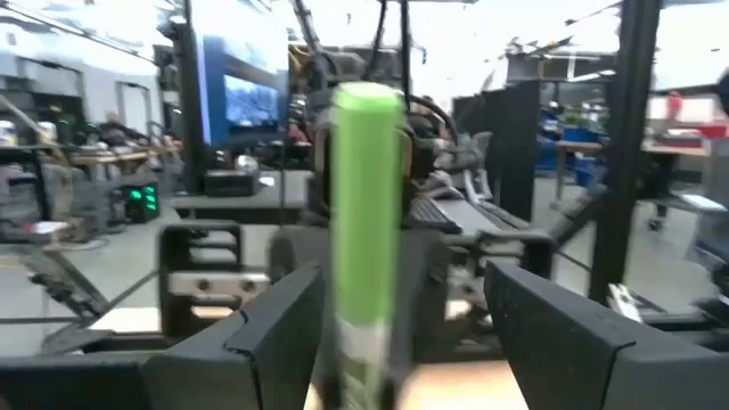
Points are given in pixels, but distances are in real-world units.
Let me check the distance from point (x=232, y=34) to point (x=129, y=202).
4.135 meters

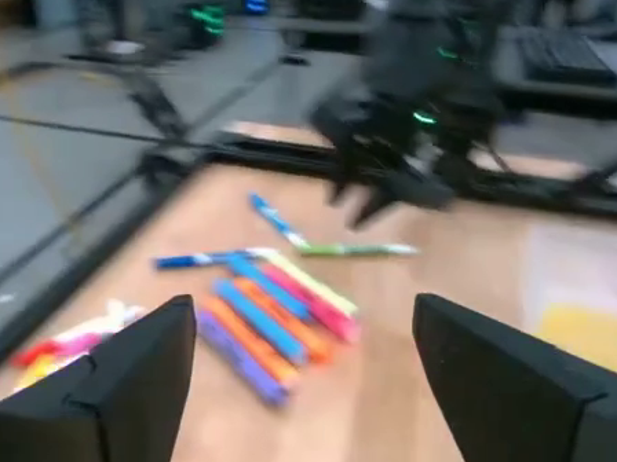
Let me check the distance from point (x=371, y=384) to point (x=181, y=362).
0.323 meters

